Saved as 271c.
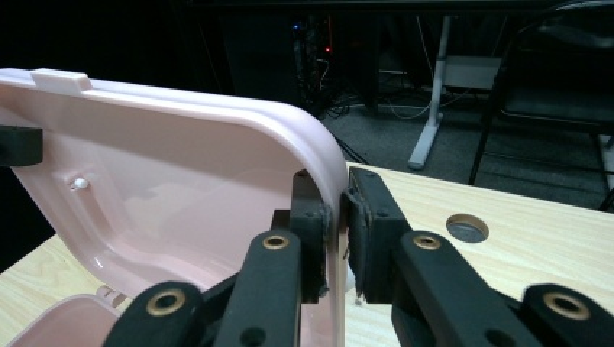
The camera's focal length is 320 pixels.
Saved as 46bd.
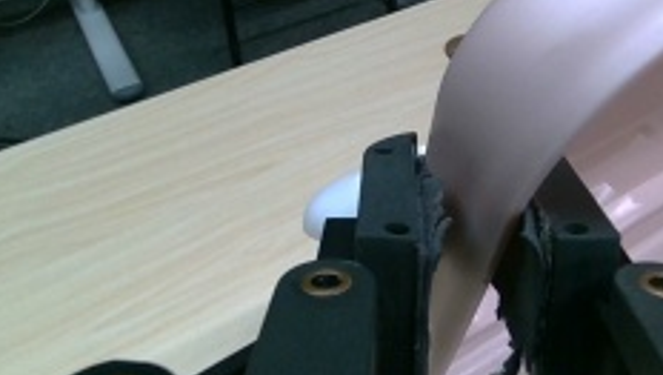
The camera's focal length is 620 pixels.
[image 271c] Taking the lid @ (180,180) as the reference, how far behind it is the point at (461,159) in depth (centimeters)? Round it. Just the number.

136

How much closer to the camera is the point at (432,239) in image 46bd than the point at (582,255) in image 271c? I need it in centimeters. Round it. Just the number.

27

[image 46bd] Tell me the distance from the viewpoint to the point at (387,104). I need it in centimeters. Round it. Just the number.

49

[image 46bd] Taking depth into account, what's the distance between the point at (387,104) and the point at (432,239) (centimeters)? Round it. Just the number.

41

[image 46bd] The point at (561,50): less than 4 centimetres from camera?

no

